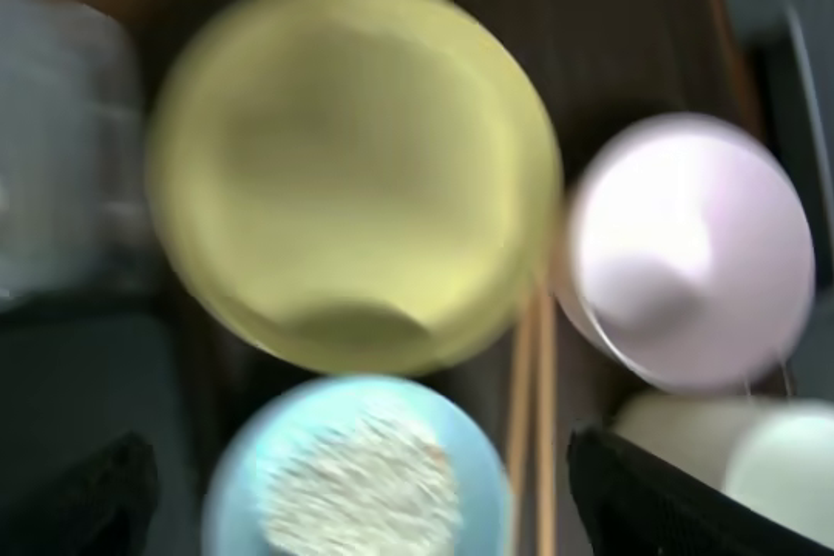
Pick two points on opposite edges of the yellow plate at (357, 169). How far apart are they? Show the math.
True size ≈ 19.1 cm
Edge pixels: (152, 186), (558, 186)
Size in pixels = 558 − 152 = 406 px
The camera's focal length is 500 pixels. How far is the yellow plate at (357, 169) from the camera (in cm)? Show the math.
Depth = focal length × true size / size in pixels = 500 × 19.1 / 406 = 23.5 cm
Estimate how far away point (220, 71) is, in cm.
22.9
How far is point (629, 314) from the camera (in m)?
0.264
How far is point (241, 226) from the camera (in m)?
0.239
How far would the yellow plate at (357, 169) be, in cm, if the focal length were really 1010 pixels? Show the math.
Depth = focal length × true size / size in pixels = 1010 × 19.1 / 406 = 47.5 cm
